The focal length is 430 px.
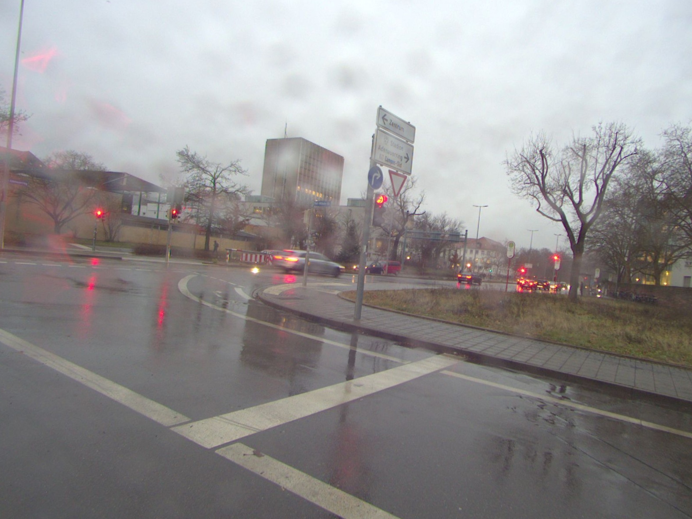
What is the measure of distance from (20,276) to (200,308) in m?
4.75

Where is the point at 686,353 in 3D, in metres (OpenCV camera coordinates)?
(8.18, 2.18, 9.73)

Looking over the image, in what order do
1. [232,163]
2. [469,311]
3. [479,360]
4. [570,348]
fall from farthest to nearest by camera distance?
1. [232,163]
2. [469,311]
3. [570,348]
4. [479,360]

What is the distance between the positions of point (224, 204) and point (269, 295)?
43354 mm

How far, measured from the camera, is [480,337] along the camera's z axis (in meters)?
10.0

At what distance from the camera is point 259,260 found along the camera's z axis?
1253 inches

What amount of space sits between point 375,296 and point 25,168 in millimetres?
10878

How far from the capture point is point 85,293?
35.2 feet

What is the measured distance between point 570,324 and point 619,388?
17.2ft

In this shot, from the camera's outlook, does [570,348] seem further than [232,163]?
No

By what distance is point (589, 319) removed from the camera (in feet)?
46.0

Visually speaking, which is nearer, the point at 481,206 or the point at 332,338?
the point at 332,338

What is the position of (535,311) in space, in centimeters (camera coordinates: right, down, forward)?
(640, 170, 1407)

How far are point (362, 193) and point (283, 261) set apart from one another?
15.6 m

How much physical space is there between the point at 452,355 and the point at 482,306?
5.76 meters

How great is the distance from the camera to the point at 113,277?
14.7m

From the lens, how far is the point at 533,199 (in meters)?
24.9

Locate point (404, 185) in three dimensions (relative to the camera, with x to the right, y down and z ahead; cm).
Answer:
(160, -193, 1166)

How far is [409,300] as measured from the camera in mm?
14876

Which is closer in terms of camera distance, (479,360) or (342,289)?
(479,360)

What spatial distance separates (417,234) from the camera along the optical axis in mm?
72320

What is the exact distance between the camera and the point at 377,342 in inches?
347

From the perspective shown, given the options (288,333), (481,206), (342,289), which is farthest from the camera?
(481,206)
